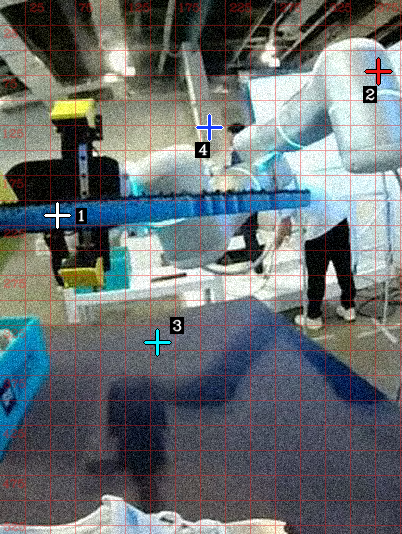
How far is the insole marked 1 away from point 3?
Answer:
78.7 centimetres.
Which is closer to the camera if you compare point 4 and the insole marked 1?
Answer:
The insole marked 1.
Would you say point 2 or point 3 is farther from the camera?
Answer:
Point 3.
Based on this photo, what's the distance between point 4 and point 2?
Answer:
633.7 centimetres.
